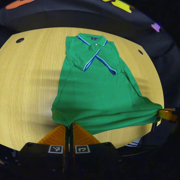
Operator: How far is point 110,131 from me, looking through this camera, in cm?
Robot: approx. 24.5 cm
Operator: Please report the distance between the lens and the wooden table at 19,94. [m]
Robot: approx. 0.194 m
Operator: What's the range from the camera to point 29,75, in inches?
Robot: approx. 8.8 in
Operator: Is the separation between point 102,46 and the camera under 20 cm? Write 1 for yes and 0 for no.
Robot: 0
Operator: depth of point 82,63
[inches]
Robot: approx. 11.2 in
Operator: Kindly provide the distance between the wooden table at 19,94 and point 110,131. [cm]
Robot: approx. 34.0 cm
